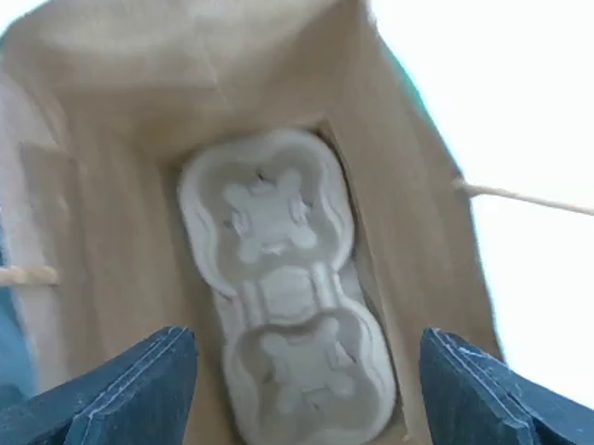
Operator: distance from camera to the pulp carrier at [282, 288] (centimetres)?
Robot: The camera is 39 centimetres from the pulp carrier at [282, 288].
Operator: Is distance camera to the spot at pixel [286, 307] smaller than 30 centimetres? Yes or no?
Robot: No.
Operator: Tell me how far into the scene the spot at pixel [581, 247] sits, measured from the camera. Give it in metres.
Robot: It's 0.41 metres away.
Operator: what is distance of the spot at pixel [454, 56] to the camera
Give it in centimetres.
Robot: About 41 centimetres.
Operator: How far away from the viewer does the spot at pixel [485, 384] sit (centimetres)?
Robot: Roughly 10 centimetres from the viewpoint.
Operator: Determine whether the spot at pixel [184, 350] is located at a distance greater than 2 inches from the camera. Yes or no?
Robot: Yes.
